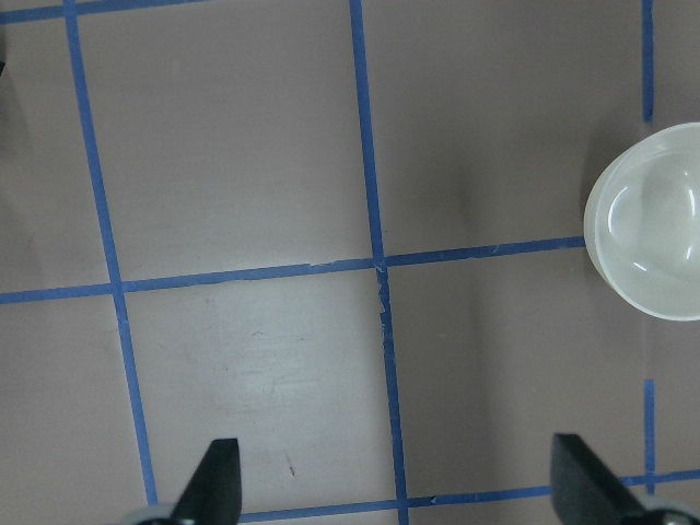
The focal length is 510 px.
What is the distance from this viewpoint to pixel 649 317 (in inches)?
18.25

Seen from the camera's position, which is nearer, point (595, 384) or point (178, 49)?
point (178, 49)

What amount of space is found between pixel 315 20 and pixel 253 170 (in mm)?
136

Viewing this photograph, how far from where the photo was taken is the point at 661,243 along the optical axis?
44.7 centimetres

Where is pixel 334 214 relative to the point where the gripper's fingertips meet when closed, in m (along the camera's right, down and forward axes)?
(-0.030, -0.100, 0.288)

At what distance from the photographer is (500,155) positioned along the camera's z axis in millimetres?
440

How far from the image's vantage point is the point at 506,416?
1.567ft

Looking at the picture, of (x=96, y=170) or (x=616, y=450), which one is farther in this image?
(x=616, y=450)

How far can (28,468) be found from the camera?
0.49 meters

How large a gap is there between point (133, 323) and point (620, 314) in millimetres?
446

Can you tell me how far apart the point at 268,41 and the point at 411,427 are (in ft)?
1.21

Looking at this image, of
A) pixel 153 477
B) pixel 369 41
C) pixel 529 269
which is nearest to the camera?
pixel 369 41

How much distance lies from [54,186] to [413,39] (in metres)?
0.34

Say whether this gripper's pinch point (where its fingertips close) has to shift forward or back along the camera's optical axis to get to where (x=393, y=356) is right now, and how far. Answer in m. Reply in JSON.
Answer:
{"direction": "forward", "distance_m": 0.308}

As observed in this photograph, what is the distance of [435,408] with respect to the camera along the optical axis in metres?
0.48

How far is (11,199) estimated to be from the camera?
1.465ft

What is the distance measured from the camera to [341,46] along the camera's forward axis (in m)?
0.43

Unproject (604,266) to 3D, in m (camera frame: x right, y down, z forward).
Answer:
(0.198, 0.004, 0.401)

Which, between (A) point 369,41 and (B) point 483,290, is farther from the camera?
(B) point 483,290

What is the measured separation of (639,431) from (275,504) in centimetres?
35.7

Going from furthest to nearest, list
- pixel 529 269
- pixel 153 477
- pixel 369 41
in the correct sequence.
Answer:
pixel 153 477 → pixel 529 269 → pixel 369 41

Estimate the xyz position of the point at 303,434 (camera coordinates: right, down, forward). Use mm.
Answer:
(-49, 165, 481)

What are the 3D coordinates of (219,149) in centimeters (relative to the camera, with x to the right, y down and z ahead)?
(-11.8, -9.8, 44.0)

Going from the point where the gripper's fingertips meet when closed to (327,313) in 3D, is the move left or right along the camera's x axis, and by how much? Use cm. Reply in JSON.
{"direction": "left", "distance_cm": 3.7}

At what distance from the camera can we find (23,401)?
476mm

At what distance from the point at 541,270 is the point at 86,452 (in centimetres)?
46.1

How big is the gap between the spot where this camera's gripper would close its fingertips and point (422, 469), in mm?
359
